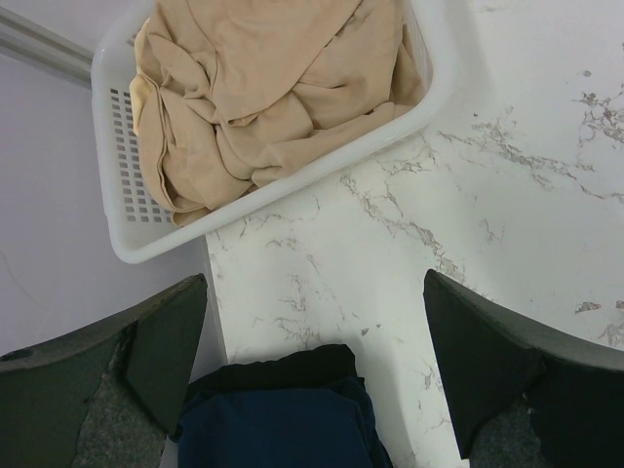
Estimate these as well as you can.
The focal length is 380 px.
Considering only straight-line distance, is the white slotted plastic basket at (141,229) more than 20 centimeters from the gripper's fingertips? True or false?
true
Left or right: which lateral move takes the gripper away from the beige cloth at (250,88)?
right
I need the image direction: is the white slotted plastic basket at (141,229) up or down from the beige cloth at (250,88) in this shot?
down
